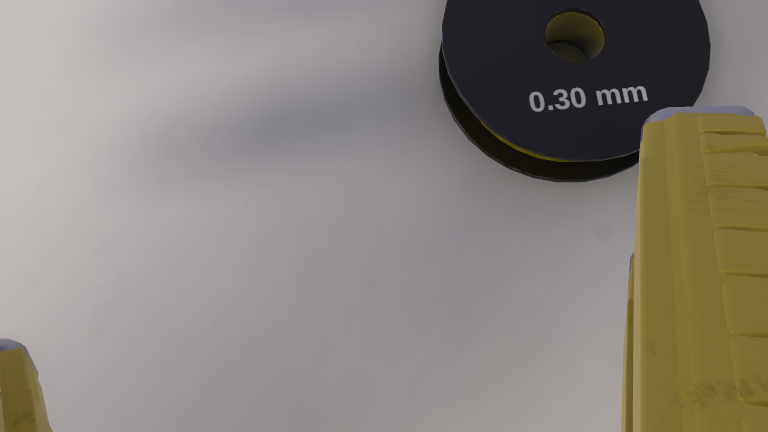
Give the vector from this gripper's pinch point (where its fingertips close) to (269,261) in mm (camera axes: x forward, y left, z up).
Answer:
(75, 22, -6)

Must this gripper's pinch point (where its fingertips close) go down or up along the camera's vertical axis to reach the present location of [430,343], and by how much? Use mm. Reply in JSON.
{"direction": "down", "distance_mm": 30}

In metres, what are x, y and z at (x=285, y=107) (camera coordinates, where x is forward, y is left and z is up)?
(0.236, 0.032, 0.035)

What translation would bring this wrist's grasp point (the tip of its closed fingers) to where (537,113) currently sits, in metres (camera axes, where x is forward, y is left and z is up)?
(0.066, -0.057, 0.037)

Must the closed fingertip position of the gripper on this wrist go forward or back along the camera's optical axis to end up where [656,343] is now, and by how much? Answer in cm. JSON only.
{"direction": "back", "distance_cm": 6.1}

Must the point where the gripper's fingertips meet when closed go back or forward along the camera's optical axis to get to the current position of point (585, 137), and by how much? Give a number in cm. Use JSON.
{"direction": "forward", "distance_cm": 6.4}

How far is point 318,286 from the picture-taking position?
21.9 cm

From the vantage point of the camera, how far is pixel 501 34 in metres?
0.22

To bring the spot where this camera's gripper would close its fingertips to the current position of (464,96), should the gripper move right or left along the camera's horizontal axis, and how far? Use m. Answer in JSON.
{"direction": "right", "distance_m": 0.036}

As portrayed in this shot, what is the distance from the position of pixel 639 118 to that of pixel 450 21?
62 millimetres

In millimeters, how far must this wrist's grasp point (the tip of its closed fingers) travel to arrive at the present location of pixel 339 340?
74

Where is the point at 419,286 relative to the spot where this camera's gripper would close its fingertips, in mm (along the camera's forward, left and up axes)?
(72, -23, -14)

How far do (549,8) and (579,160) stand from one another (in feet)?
0.16

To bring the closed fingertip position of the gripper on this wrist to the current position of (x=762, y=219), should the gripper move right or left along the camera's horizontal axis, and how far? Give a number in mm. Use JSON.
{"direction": "right", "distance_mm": 64}

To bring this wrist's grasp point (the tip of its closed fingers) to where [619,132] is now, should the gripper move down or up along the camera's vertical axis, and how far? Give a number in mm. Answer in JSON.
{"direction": "up", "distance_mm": 31}

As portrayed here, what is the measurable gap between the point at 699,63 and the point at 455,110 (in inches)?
2.88

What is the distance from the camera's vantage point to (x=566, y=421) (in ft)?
0.68

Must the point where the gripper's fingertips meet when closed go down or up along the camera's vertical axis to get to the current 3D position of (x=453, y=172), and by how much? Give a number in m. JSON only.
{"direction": "up", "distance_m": 0.021}

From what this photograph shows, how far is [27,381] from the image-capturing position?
0.14m

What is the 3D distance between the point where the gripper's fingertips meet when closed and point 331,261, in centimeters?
7.5
